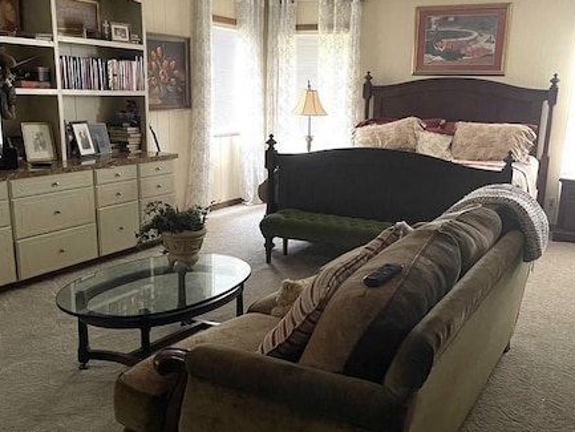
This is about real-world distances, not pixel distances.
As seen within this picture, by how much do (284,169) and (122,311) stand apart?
8.68 feet

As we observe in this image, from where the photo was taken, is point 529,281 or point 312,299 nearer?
point 312,299

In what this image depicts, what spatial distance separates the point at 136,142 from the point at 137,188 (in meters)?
0.57

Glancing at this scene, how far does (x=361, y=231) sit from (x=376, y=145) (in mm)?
1874

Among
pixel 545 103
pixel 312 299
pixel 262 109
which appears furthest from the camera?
pixel 262 109

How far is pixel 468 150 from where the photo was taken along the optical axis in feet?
19.3

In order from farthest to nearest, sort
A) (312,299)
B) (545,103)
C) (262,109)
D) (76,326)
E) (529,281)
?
(262,109)
(545,103)
(529,281)
(76,326)
(312,299)

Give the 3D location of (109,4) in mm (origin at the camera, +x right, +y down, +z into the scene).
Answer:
(-1518, -1800, 5526)

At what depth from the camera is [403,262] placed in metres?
1.72

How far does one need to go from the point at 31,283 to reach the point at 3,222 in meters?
0.50

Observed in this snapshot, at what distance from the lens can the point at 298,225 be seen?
4.85 metres

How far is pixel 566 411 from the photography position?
2685mm

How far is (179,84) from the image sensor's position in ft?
21.3

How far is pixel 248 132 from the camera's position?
7.53 metres

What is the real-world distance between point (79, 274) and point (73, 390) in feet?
6.20

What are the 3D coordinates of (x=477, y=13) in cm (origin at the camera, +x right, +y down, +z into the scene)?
(195, -206, 643)

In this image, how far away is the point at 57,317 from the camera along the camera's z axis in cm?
378

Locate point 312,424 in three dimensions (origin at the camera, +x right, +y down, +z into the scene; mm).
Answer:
(64, 530, 1547)

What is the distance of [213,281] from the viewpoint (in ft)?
10.5

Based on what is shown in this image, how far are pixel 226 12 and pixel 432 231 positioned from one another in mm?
5682

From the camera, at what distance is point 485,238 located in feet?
7.36

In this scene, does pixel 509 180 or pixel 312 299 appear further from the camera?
pixel 509 180

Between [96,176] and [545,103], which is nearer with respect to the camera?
[96,176]
